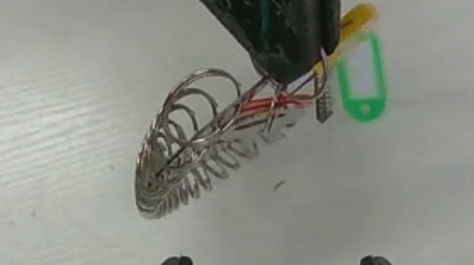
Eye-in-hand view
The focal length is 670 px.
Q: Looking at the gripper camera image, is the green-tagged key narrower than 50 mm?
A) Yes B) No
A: A
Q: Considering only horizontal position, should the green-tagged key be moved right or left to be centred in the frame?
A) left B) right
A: A
